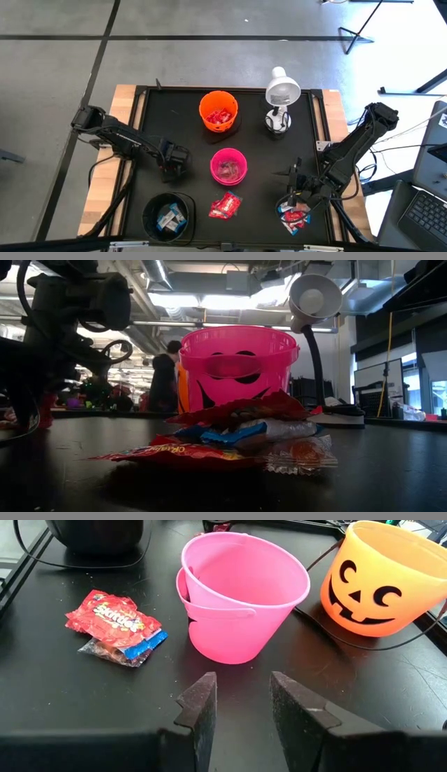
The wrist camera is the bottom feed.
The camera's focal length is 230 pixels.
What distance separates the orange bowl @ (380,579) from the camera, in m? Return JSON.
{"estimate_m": 0.303}
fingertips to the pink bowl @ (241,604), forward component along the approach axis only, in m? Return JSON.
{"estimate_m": 0.106}
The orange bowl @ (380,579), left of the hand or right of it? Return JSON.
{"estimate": "right"}
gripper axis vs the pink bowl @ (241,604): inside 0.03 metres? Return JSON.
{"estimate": true}
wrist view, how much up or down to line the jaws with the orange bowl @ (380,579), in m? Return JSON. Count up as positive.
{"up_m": 0.032}
